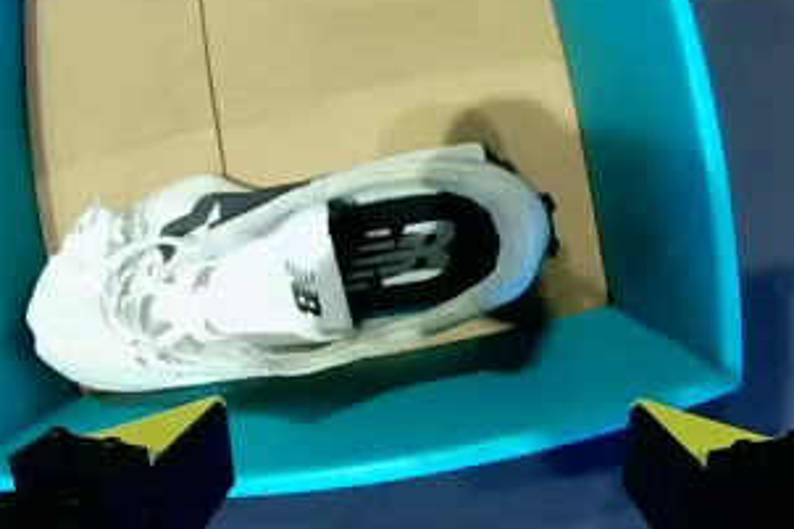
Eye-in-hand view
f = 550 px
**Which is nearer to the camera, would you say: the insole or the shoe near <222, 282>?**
The shoe

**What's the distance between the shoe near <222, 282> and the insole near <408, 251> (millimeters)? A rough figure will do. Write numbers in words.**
Ninety-two millimetres

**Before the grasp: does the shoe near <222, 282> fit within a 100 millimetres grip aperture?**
Yes

